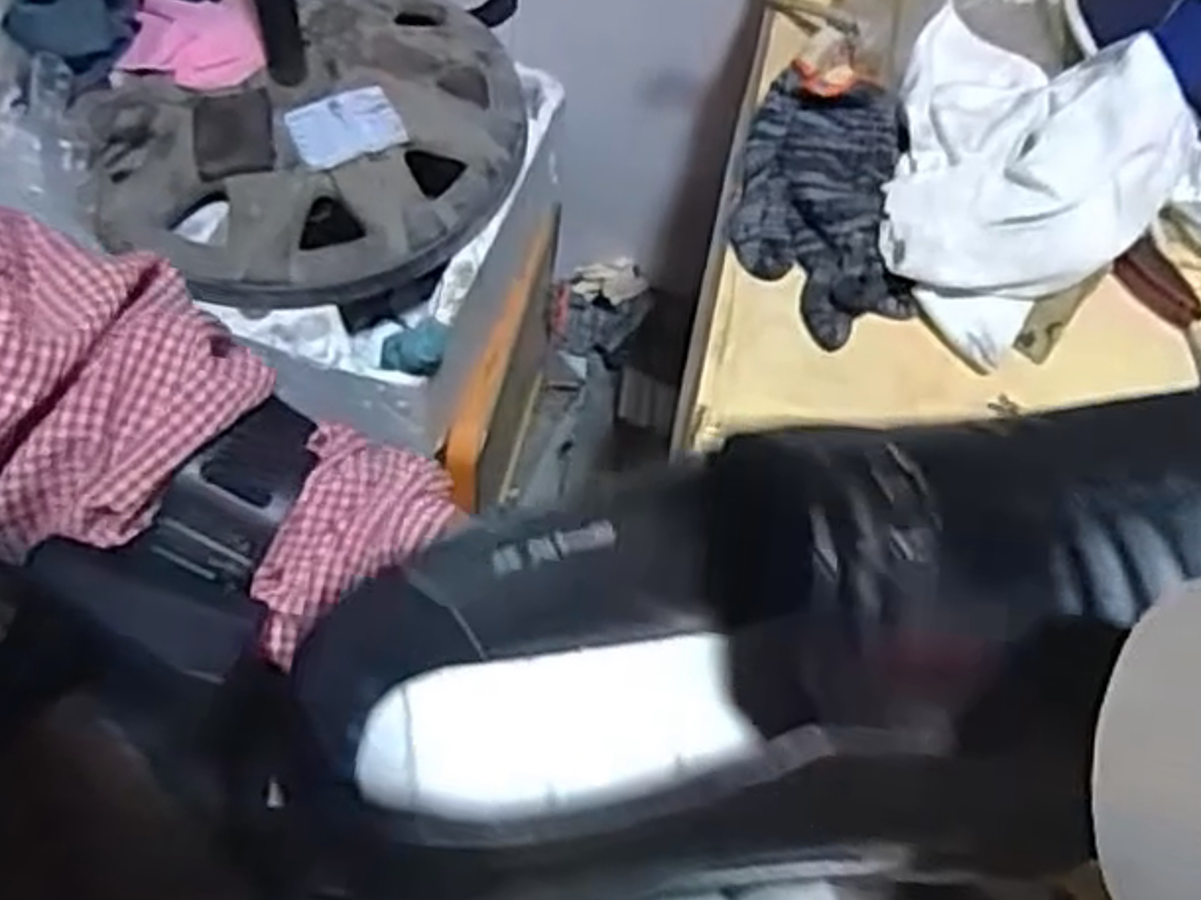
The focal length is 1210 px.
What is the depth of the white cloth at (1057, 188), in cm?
57.9
